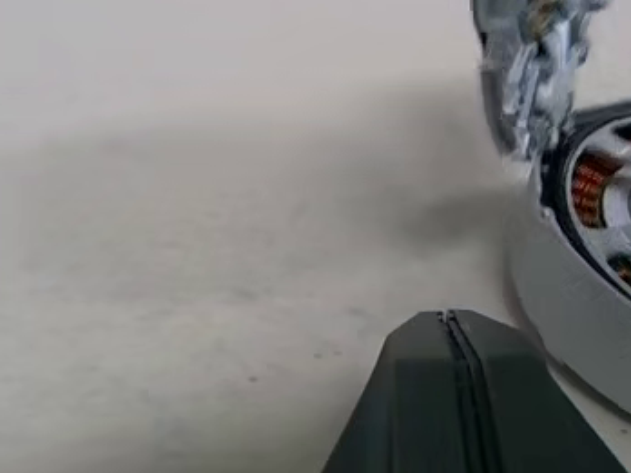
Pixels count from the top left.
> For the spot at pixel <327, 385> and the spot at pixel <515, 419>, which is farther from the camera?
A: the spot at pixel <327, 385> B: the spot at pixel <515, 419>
A
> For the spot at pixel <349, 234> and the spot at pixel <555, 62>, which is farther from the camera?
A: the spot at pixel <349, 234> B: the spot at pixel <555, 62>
A
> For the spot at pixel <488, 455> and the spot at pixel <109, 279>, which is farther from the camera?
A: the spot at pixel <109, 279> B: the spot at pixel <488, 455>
A
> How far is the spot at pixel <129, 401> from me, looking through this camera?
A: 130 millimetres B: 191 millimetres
A
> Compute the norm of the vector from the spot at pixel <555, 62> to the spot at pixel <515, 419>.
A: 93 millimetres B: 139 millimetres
A
